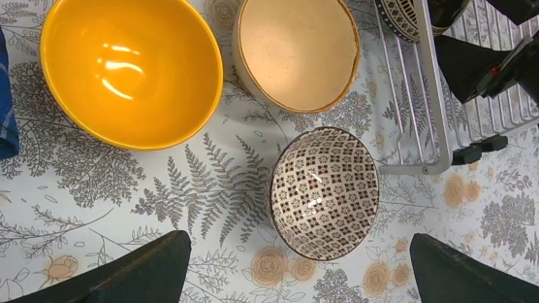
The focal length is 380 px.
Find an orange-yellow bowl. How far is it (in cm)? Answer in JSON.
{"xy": [132, 57], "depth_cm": 27.5}
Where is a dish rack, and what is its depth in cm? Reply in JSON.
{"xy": [500, 116], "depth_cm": 56.2}
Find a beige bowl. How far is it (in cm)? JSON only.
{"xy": [296, 38], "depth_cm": 34.3}
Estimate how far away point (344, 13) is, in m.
0.324
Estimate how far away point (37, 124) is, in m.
0.267
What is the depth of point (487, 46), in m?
0.536
